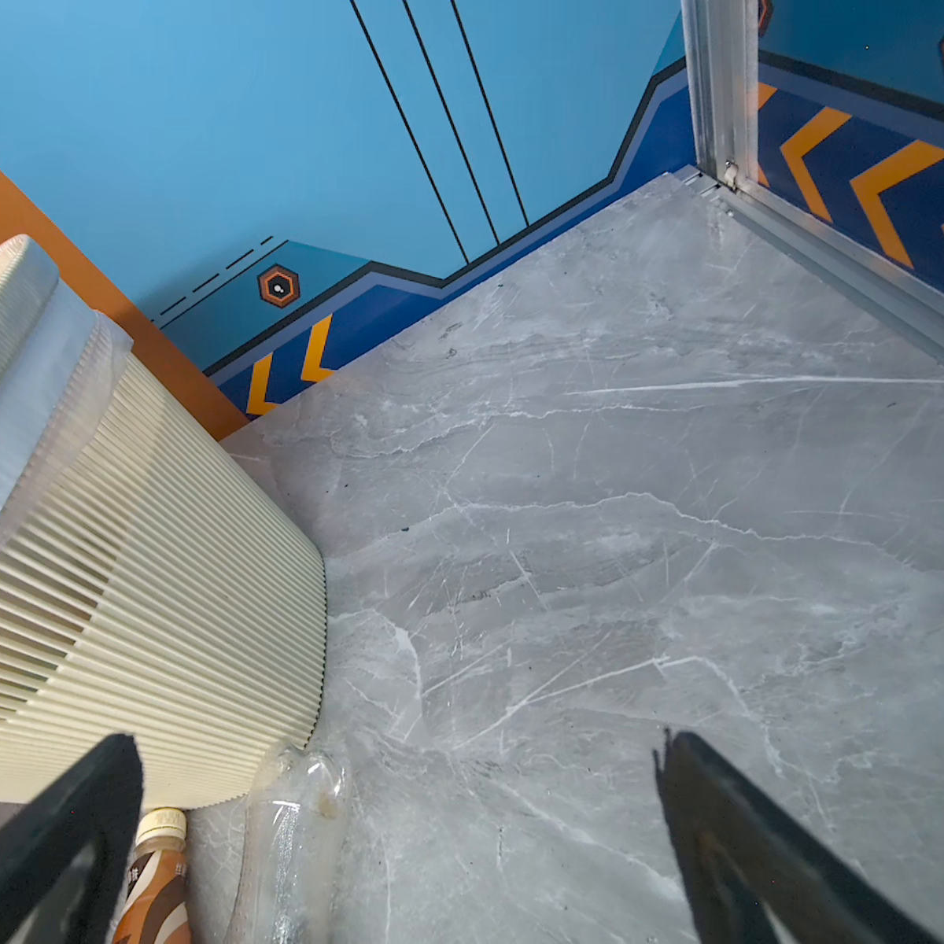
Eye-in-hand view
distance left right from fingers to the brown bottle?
16.0 cm to the left to line up with the brown bottle.

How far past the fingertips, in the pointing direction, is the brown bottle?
Close to 14.0 cm.

